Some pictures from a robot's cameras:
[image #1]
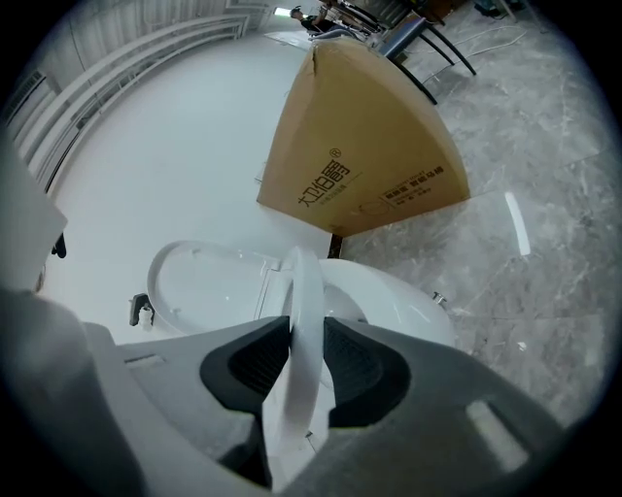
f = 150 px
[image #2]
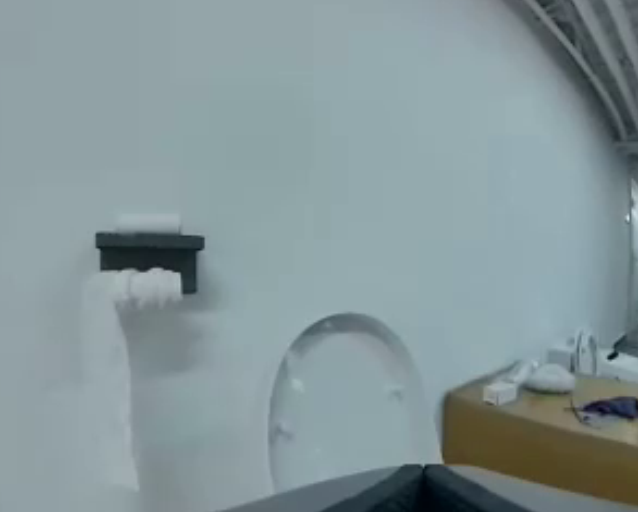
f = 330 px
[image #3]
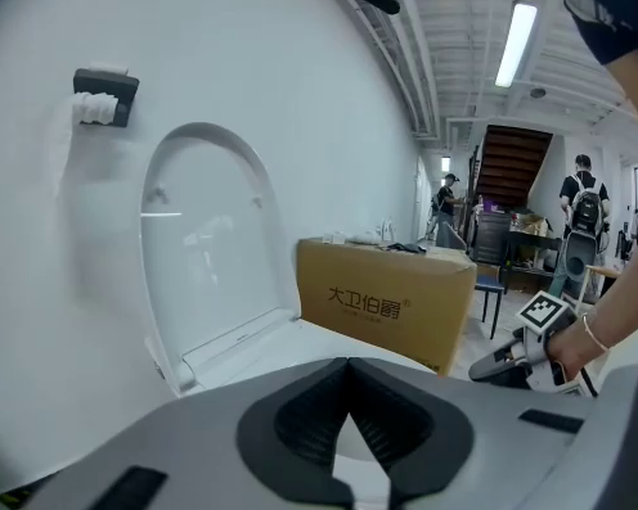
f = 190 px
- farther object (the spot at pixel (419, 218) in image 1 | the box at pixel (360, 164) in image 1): The spot at pixel (419, 218) in image 1
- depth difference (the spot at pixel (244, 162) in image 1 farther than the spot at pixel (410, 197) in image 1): 38.5 cm
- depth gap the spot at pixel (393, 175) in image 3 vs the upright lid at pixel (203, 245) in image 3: 173.0 cm
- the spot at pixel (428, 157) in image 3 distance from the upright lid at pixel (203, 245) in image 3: 402.5 cm
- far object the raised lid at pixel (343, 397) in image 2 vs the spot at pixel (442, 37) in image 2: The spot at pixel (442, 37) in image 2
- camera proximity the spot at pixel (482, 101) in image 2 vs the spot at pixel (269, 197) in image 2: The spot at pixel (269, 197) in image 2
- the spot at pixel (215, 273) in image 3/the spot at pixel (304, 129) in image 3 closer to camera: The spot at pixel (215, 273) in image 3
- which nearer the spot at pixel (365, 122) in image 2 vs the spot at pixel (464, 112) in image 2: The spot at pixel (365, 122) in image 2
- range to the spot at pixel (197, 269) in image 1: 50.4 cm
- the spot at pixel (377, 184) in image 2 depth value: 86.7 cm
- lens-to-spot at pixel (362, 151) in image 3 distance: 142.1 cm
